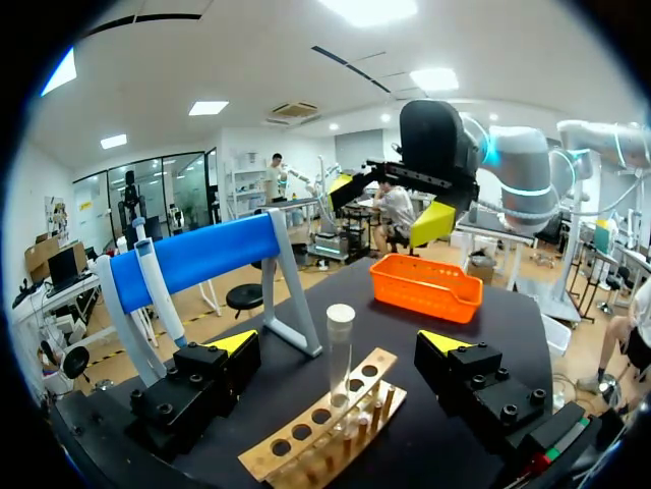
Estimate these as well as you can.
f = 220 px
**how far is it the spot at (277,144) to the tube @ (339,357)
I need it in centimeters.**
563.3 cm

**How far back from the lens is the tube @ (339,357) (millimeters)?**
173 mm

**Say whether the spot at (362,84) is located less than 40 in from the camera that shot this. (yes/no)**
no

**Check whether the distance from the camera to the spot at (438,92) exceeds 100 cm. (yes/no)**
yes

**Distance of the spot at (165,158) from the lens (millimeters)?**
3753 mm

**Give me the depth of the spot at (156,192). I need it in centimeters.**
379.0 cm

